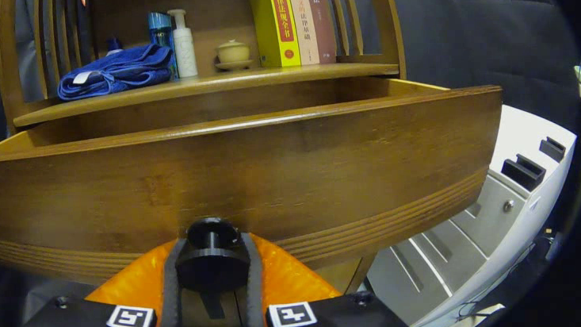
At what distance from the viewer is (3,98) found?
0.17m

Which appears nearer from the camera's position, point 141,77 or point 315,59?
point 141,77

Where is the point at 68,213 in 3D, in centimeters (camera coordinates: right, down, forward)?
(-13.6, 4.3, 11.8)

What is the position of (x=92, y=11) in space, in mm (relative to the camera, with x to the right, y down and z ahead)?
(-474, -446, 401)

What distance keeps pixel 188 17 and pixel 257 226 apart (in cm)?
61.2

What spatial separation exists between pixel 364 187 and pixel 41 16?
1.800 ft

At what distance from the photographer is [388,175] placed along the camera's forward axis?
0.583 ft

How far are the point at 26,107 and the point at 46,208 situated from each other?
27.8cm

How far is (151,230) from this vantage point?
140 millimetres

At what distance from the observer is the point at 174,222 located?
14.2 cm

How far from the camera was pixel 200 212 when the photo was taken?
0.14 m

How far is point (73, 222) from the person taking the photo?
0.12 metres

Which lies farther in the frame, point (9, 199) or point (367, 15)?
point (367, 15)

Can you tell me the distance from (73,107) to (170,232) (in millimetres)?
245

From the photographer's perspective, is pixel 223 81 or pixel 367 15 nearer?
pixel 223 81

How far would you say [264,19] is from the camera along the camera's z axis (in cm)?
47.5

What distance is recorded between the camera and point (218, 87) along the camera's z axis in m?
0.28
